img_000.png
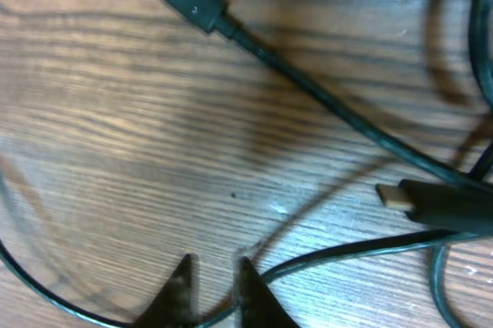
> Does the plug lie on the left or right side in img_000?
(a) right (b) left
a
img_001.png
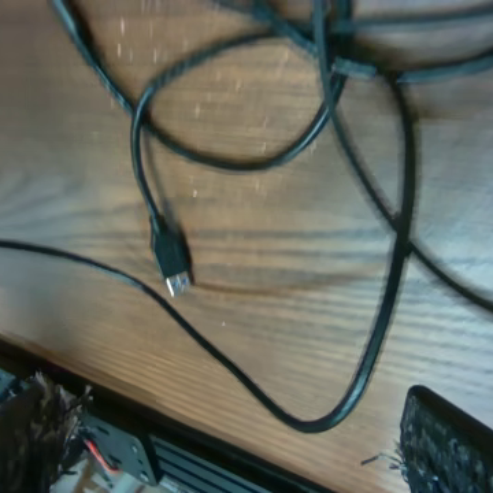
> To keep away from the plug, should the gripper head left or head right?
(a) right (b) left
a
